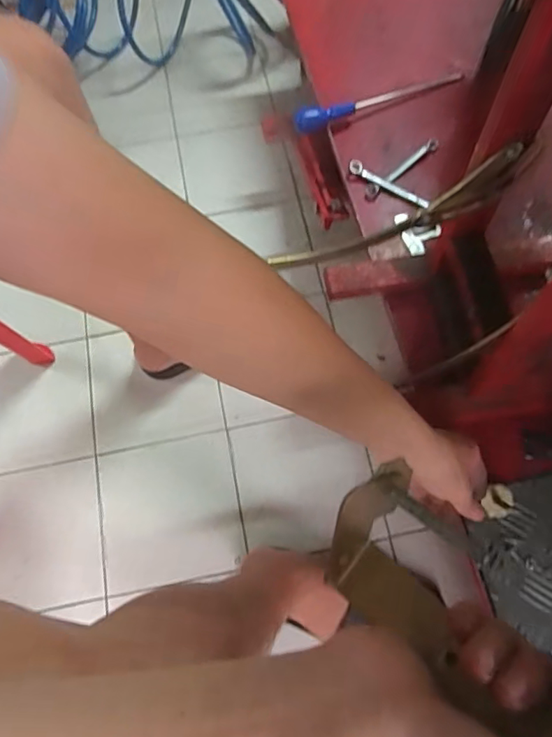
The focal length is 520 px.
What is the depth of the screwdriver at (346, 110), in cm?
76.6
